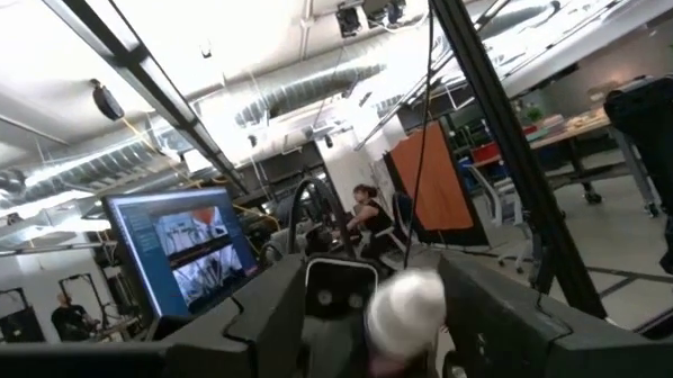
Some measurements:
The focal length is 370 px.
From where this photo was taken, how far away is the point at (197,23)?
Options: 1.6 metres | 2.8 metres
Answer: 2.8 metres
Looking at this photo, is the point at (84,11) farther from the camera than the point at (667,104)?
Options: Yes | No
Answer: Yes
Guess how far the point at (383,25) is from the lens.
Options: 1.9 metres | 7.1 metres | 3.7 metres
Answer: 3.7 metres
